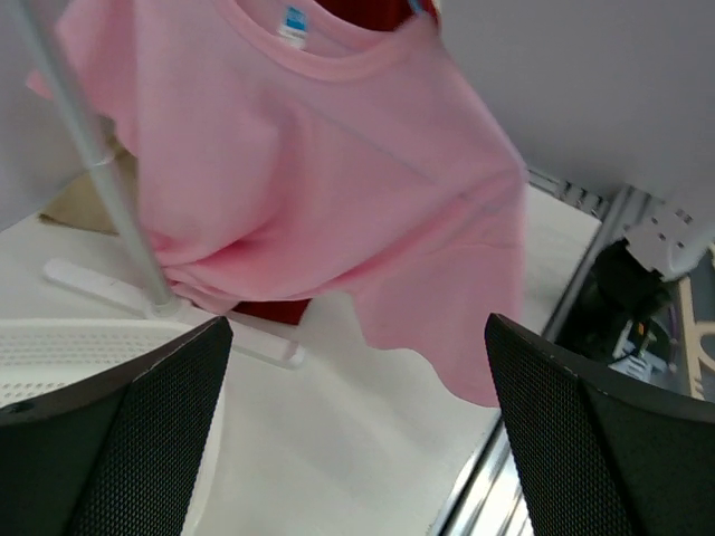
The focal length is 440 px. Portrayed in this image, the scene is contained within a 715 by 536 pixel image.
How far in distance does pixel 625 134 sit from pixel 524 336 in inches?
29.21

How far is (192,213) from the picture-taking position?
442mm

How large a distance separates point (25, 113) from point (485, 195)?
0.658 meters

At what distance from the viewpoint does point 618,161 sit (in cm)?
73.8

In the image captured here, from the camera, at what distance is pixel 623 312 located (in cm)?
51.0

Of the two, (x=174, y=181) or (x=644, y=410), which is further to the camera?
(x=174, y=181)

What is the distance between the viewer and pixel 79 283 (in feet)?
1.843

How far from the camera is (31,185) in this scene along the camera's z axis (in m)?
0.651

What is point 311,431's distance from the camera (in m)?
0.485

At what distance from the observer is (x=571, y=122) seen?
2.425ft

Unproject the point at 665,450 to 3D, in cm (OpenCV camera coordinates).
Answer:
(4.3, 2.6, 6.2)

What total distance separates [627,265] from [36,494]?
21.35 inches

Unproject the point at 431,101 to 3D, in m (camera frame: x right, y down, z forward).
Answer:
(0.041, -0.099, 0.253)

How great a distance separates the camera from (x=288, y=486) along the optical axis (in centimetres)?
45.1

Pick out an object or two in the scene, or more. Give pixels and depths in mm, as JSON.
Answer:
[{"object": "t-shirt", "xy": [314, 168], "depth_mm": 350}]

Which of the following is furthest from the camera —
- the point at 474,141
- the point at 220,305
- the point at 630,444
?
the point at 220,305

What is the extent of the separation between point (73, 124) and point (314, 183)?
0.188 metres

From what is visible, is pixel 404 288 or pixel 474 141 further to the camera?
pixel 404 288
